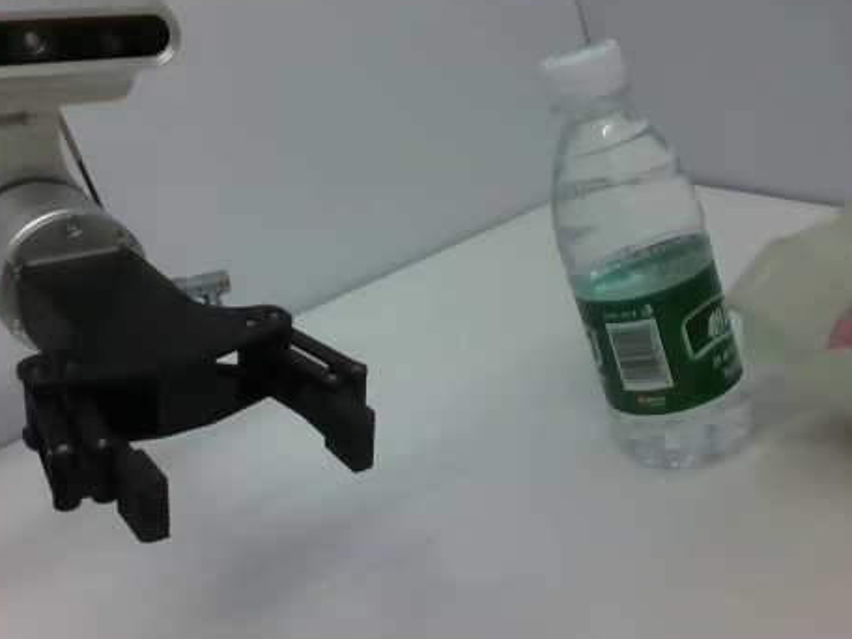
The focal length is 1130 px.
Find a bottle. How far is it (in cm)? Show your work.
Position in the image: (630, 228)
Opposite edges: (579, 50), (698, 463)
Apparent size = √((698 − 579)² + (463 − 50)²) = 430 px
Real size ≈ 17.8 cm
Depth = focal length × real size ÷ apparent size = 1130 × 17.8 ÷ 430 = 46.8 cm
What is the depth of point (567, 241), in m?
0.464
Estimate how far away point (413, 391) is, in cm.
65.5
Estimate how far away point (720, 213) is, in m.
0.766
